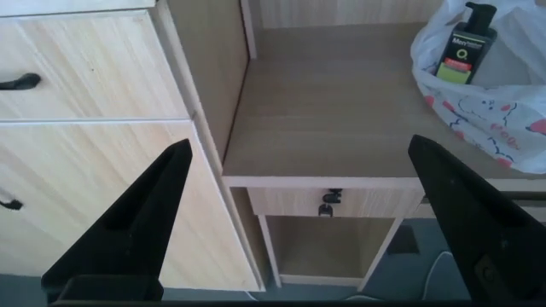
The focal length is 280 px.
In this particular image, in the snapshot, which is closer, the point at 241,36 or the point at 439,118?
the point at 439,118

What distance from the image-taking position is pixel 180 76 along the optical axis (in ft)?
1.038

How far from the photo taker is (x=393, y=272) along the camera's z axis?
39.27 inches

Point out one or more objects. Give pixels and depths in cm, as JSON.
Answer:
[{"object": "cupboard", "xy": [85, 170], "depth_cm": 46.8}]

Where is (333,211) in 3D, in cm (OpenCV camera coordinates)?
(10.4, 9.0, 47.4)

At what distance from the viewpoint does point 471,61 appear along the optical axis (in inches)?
18.63

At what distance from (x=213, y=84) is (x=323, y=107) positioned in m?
0.211

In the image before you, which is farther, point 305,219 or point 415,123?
point 305,219

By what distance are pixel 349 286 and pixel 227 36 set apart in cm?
89.5

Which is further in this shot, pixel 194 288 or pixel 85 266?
pixel 194 288

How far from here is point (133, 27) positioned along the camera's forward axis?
0.265 meters

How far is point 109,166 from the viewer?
450mm

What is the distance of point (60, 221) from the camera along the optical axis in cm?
65.2

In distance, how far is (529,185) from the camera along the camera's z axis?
1.259ft

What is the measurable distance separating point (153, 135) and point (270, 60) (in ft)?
1.139

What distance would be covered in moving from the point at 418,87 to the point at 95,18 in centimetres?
51.7

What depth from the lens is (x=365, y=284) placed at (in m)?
0.980

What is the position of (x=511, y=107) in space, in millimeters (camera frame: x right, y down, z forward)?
(315, -68, 364)
